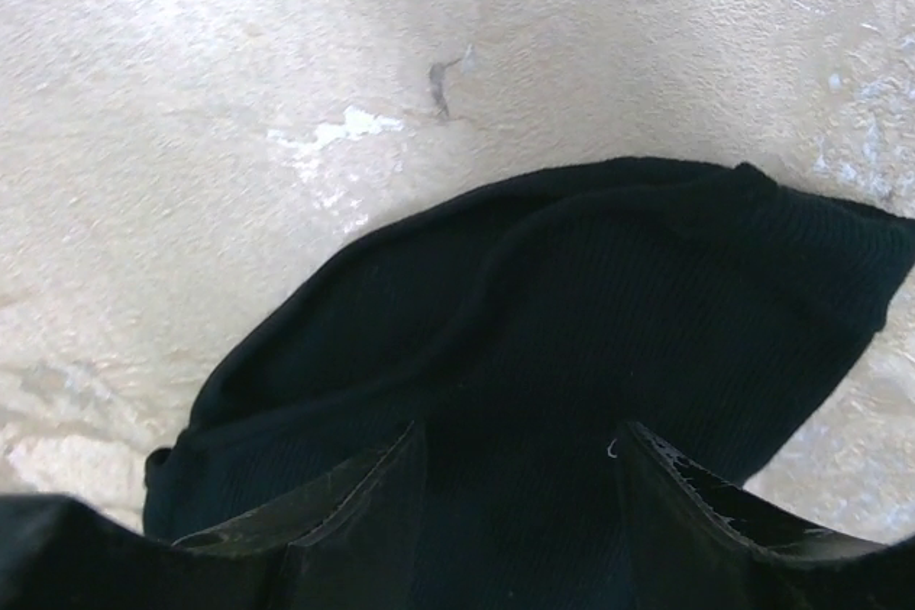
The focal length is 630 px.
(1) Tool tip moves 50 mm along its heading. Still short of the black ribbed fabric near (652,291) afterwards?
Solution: no
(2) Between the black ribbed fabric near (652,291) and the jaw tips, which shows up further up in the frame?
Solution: The black ribbed fabric near (652,291) is further up in the frame.
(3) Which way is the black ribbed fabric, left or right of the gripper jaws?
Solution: Confirmed: right.
